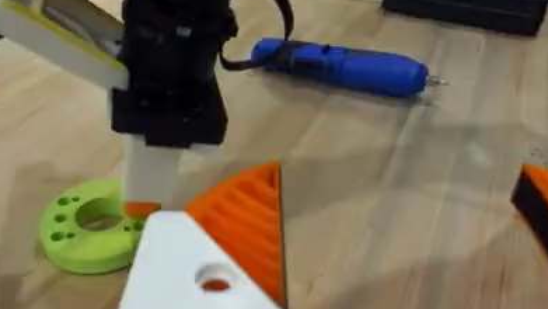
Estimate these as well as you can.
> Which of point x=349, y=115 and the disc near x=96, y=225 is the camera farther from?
Point x=349, y=115
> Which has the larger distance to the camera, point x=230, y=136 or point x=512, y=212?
Point x=230, y=136
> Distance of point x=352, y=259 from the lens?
38.3 centimeters
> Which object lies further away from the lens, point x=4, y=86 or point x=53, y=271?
Point x=4, y=86
